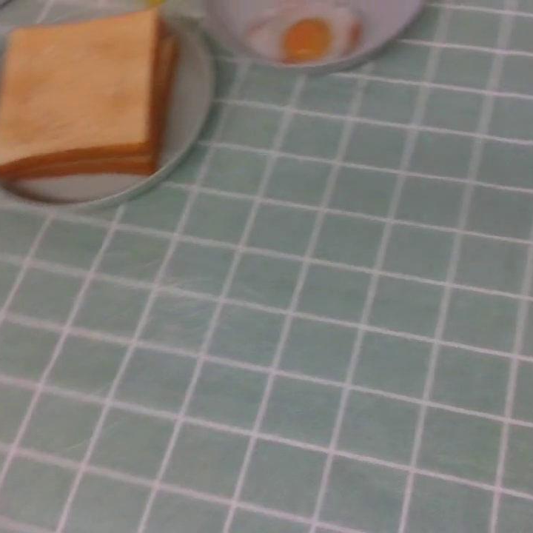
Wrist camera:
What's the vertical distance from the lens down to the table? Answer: 39.8 cm
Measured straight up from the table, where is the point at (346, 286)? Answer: 0.0 cm
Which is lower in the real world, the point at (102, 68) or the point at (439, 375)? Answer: The point at (439, 375)
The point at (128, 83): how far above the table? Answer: 5.2 cm
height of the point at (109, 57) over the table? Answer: 5.4 cm
